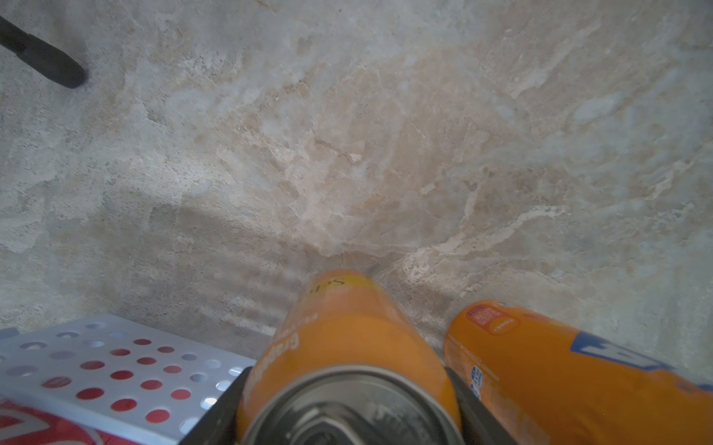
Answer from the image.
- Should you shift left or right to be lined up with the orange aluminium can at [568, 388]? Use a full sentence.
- The orange aluminium can at [568, 388] is positioned to the gripper's right.
